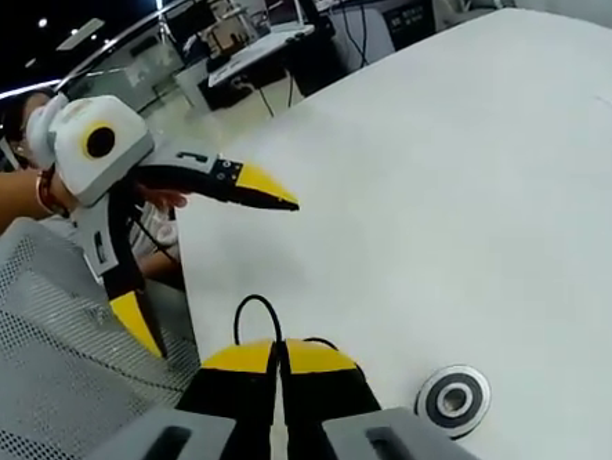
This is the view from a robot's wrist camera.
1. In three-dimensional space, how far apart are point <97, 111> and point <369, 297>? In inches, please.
9.1 inches
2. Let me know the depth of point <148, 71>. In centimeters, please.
391.7 centimeters
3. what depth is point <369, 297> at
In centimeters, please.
20.8 centimeters
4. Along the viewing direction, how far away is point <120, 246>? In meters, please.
0.179 meters
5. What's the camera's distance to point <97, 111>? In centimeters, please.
14.4 centimeters
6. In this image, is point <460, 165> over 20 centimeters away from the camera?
yes
